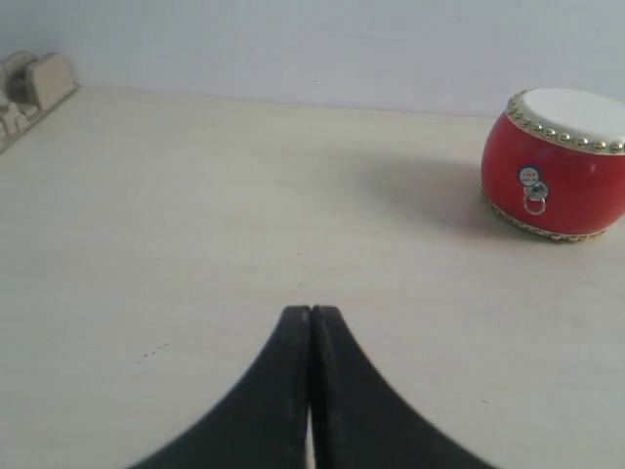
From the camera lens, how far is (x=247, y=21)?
62.2 cm

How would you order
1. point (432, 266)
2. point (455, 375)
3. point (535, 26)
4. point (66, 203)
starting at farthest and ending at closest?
point (535, 26), point (66, 203), point (432, 266), point (455, 375)

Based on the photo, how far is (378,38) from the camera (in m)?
0.625

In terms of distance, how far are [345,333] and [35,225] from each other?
414 millimetres

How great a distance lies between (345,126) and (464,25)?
0.194 meters

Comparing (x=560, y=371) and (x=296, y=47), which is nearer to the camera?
(x=560, y=371)

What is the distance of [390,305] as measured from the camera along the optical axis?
371mm

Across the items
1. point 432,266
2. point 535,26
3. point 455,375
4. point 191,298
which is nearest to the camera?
point 455,375

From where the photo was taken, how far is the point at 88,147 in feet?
1.800

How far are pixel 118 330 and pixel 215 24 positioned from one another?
1.423 ft

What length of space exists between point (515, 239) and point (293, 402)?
41.9 centimetres

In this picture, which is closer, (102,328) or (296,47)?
(102,328)

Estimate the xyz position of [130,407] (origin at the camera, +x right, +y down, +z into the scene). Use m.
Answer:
(-0.109, 0.117, 0.292)

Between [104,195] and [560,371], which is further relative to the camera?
[104,195]

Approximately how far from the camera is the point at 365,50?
63.5 cm

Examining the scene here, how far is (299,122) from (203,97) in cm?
15.3

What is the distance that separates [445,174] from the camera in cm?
54.1

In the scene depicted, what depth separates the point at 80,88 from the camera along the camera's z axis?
68.5 cm

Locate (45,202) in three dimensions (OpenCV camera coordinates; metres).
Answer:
(-0.250, -0.009, 0.457)

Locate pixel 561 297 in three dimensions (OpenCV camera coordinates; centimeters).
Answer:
(20.0, 6.8, 38.9)

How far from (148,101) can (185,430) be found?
49.5 centimetres

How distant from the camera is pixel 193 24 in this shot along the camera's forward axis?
0.628 metres

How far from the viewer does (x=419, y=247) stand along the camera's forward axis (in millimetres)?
431
